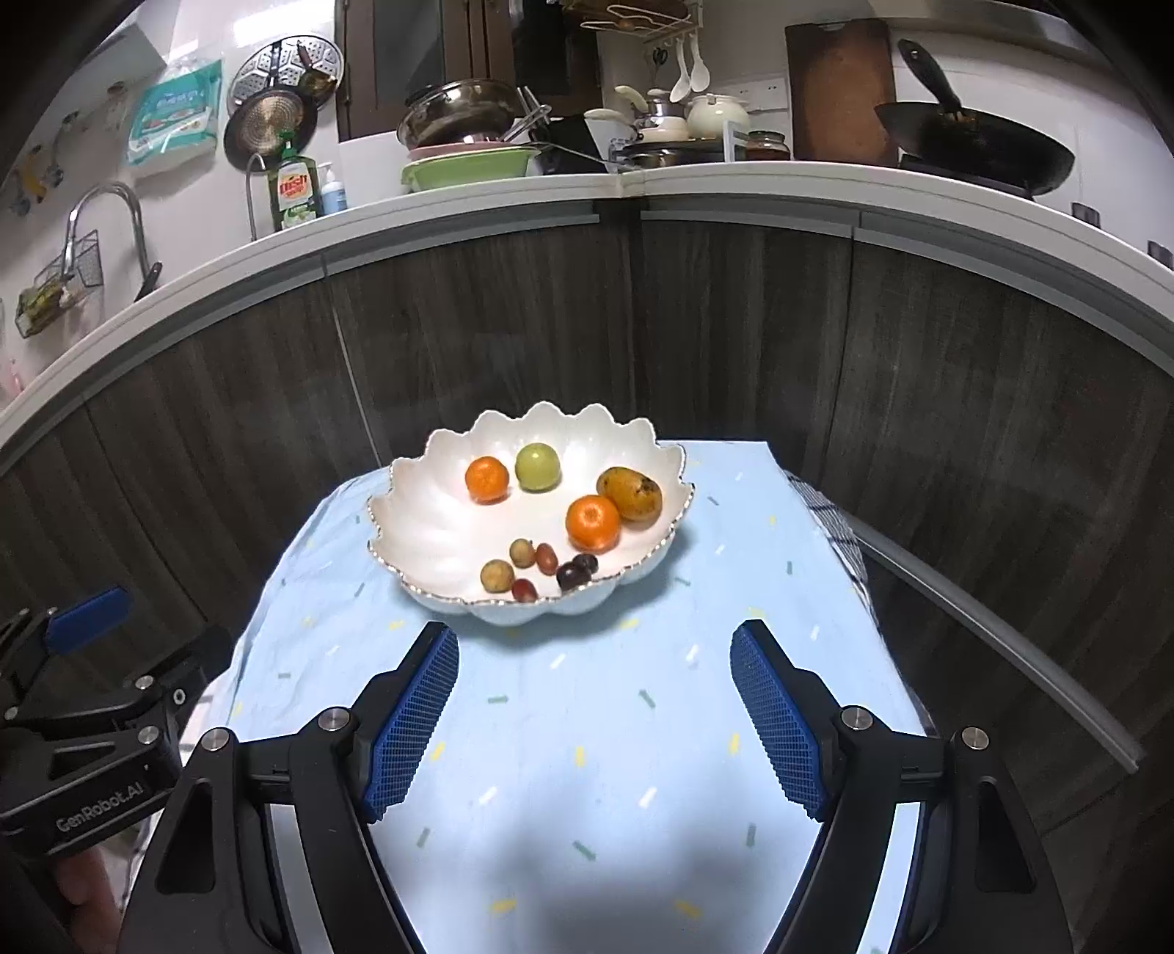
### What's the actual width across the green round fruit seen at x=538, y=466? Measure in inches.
Approximately 1.9 in.

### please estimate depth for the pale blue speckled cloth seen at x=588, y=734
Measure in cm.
Close to 26.1 cm.

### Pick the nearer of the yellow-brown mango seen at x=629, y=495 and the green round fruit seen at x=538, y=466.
The yellow-brown mango is nearer.

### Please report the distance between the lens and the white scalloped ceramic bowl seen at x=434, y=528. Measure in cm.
About 41.6 cm from the camera.

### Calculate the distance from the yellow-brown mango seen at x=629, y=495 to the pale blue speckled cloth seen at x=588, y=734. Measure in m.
Approximately 0.192 m.

